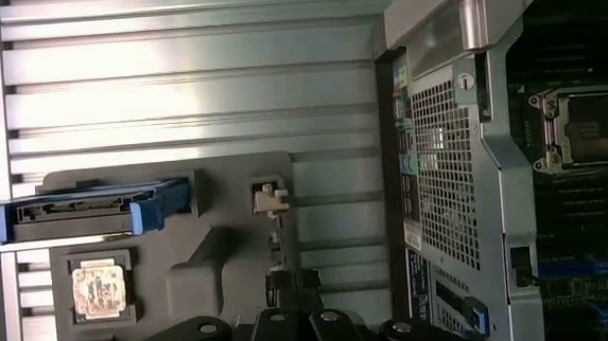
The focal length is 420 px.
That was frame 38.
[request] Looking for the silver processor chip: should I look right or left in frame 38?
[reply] Left
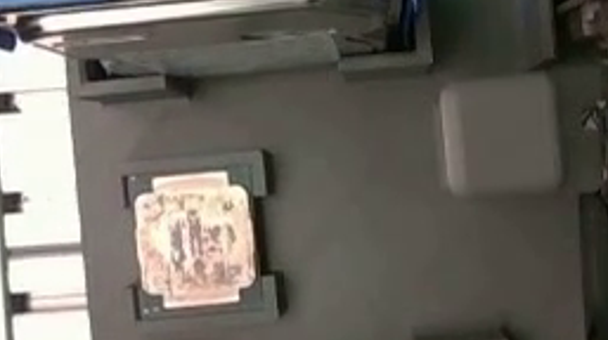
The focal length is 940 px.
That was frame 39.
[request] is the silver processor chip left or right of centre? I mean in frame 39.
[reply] Left
